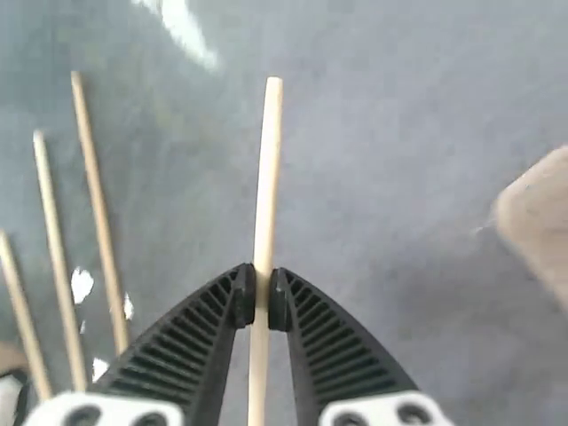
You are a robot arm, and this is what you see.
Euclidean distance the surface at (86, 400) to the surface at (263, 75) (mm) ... 217
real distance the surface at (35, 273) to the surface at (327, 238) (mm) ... 172
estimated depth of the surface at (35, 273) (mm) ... 236
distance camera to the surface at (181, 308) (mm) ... 103
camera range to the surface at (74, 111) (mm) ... 252
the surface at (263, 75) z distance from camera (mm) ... 253
